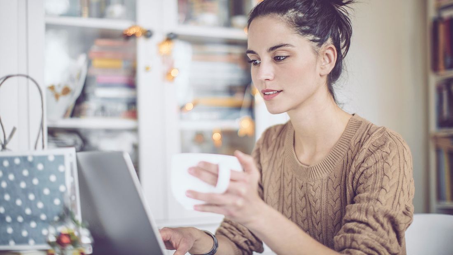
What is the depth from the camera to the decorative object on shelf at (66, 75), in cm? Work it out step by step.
Edges: (65, 31), (65, 117)
True size parallel to the image plane ~ 37.1 cm
Size in the image = 117 - 31 = 86 px
Focal length ~ 390 px
Distance from the camera = focal length * true size / size in the image = 390 * 37.1 / 86 = 168.2 cm
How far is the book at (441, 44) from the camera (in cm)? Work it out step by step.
Edges: (442, 17), (442, 71)
True size parallel to the image plane ~ 30.7 cm
Size in the image = 71 - 17 = 54 px
Distance from the camera = focal length * true size / size in the image = 390 * 30.7 / 54 = 221.7 cm
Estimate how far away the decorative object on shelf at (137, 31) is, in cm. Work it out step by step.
Edges: (122, 33), (152, 32)
True size parallel to the image plane ~ 13.4 cm
Size in the image = sqrt((152 - 122)**2 + (33 - 32)**2) = 30 px
Distance from the camera = focal length * true size / size in the image = 390 * 13.4 / 30 = 174.2 cm
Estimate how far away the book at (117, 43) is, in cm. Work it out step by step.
Edges: (94, 42), (135, 43)
True size parallel to the image plane ~ 18.9 cm
Size in the image = sqrt((135 - 94)**2 + (43 - 42)**2) = 41 px
Distance from the camera = focal length * true size / size in the image = 390 * 18.9 / 41 = 179.8 cm
